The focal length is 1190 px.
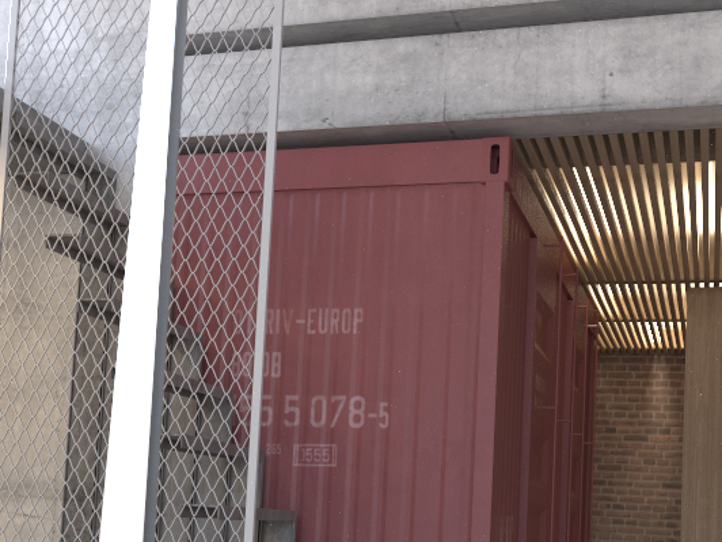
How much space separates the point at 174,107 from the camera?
207 centimetres

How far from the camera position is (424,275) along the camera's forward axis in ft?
19.5

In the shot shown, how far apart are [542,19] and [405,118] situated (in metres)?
0.84

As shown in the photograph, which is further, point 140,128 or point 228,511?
point 228,511

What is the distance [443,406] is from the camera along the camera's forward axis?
19.0 feet

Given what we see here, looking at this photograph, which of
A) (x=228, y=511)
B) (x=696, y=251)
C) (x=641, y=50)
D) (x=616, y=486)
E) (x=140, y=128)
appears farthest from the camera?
(x=616, y=486)

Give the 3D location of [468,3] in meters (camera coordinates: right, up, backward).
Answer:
(0.52, 1.29, -6.06)

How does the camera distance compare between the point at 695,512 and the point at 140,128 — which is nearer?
the point at 140,128

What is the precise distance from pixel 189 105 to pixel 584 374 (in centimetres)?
369

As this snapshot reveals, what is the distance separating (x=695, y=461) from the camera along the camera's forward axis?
9.02m

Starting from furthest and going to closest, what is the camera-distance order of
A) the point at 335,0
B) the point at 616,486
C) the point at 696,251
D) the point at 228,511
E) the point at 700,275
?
the point at 616,486
the point at 700,275
the point at 696,251
the point at 335,0
the point at 228,511

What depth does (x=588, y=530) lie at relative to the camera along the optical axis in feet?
33.1

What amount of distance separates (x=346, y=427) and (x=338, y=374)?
27 centimetres

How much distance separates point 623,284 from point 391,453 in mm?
4354

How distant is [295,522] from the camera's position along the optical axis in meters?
5.74

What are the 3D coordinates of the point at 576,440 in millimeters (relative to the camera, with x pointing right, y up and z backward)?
(1612, -1275, -8939)

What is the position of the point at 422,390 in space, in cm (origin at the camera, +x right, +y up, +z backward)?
(30, -59, -583)

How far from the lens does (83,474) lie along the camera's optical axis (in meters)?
6.12

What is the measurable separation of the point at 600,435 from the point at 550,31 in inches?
315

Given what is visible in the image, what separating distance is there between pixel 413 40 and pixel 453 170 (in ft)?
2.24

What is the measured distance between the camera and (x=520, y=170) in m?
6.41

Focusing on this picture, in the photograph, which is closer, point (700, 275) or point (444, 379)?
point (444, 379)

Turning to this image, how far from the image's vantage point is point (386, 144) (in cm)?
613
